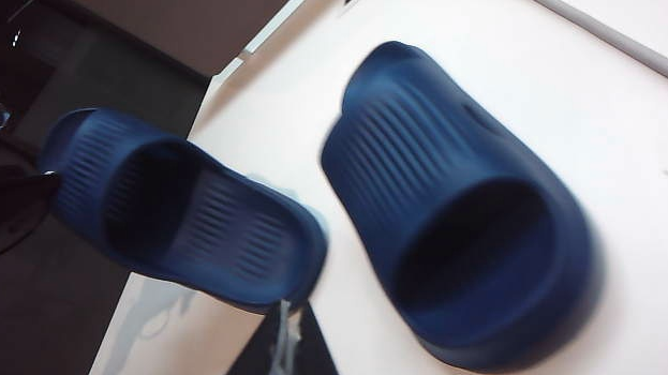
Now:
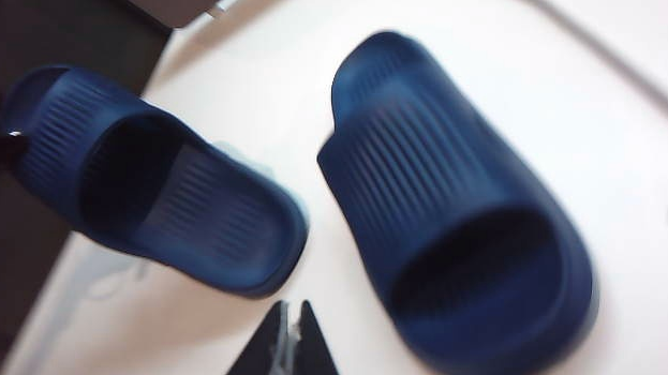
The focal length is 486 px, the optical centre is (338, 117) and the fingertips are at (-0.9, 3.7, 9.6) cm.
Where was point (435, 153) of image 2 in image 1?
[421, 138]
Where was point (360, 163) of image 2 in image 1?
[354, 159]
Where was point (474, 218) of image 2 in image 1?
[463, 195]
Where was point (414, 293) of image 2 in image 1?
[421, 285]
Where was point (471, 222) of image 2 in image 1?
[460, 199]
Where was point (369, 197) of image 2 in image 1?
[366, 192]
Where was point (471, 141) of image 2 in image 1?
[454, 122]
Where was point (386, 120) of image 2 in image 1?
[374, 114]
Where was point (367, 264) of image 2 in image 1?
[373, 261]
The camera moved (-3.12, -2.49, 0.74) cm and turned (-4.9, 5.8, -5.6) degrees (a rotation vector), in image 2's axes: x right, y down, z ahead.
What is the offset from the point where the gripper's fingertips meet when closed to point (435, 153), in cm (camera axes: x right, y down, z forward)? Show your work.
Same point in image 1: (421, 138)
Lens distortion: small
Without the rotation = (421, 138) rotated by (4.9, -5.8, 5.6) degrees = (371, 102)
Disparity in x = 371 - 435 = -64 px
Pixels from centre = 371 - 338 = 33 px
Depth = (focal length * move right - pixels from centre * move ahead) / disparity = (486 * (-3.12) - 33 * 0.74) / (-64) = (-1516.32 - 24.42) / (-64) = -1540.74 / (-64) = 24.1 cm
Right of the camera = (x - centre x) * depth / focal length = (435 - 338) * 24.1 / 486 = 4.8 cm
Down from the camera = (y - centre y) * depth / focal length = (153 - 117) * 24.1 / 486 = 1.8 cm
Offset = (right, down, depth) - fingertips = (4.8, 1.8, 24.1) - (-0.9, 3.7, 9.6) = (5.7, -1.9, 14.5) cm
Would closing now pinch that exact spot? no
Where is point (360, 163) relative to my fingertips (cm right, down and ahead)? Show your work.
Same point in image 1: (354, 159)
Lens distortion: small
Without the rotation = (354, 159) rotated by (4.9, -5.8, 5.6) degrees = (303, 116)
Disparity in x = 303 - 360 = -57 px
Pixels from centre = 303 - 338 = -35 px
Depth = (focal length * move right - pixels from centre * move ahead) / disparity = (486 * (-3.12) - (-35) * 0.74) / (-57) = (-1516.32 - (-25.9)) / (-57) = -1490.42 / (-57) = 26.1 cm
Right of the camera = (x - centre x) * depth / focal length = (360 - 338) * 26.1 / 486 = 1.2 cm
Down from the camera = (y - centre y) * depth / focal length = (163 - 117) * 26.1 / 486 = 2.5 cm
Offset = (right, down, depth) - fingertips = (1.2, 2.5, 26.1) - (-0.9, 3.7, 9.6) = (2.1, -1.2, 16.5) cm
Would closing now pinch that exact spot? no
